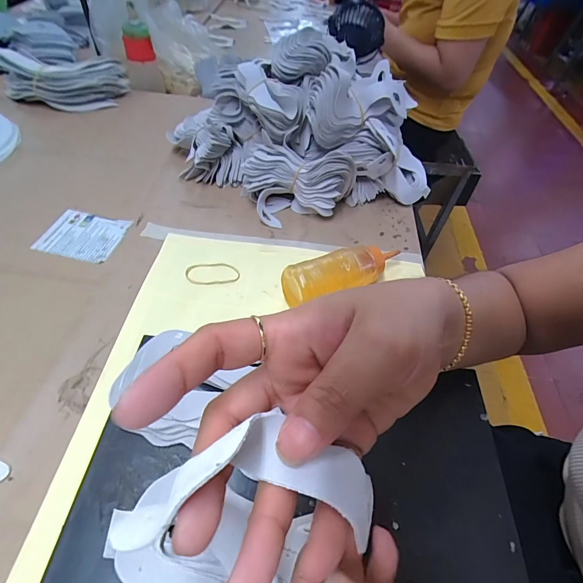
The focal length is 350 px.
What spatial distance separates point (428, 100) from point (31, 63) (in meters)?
0.828

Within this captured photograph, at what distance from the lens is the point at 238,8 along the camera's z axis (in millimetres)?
1198

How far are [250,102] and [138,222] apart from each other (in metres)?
0.201

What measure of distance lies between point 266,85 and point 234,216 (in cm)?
16.2

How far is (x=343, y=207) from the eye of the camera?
488mm

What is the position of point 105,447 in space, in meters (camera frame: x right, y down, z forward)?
(-0.136, 0.114, 0.256)

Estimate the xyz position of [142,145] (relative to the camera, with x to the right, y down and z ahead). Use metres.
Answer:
(-0.236, -0.231, 0.555)

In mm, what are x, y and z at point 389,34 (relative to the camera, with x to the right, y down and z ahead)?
(214, -563, 766)

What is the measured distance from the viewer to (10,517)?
9.65 inches

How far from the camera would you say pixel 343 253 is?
37.2 centimetres

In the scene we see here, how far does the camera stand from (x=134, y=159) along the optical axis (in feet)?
1.739

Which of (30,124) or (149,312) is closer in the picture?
(149,312)

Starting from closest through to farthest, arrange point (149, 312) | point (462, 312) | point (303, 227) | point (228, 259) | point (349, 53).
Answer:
point (462, 312) < point (149, 312) < point (228, 259) < point (303, 227) < point (349, 53)

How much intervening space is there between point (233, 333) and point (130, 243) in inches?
13.11

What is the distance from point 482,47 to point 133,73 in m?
0.752

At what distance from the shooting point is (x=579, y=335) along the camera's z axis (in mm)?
280

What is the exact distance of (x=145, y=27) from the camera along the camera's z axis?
1.982ft

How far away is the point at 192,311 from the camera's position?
1.203ft

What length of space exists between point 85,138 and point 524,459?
0.708 m

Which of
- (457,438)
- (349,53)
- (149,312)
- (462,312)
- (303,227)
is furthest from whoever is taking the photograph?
(349,53)

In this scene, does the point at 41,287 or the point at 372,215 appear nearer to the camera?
the point at 41,287

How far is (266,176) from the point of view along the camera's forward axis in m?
0.447

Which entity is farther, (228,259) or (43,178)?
(43,178)
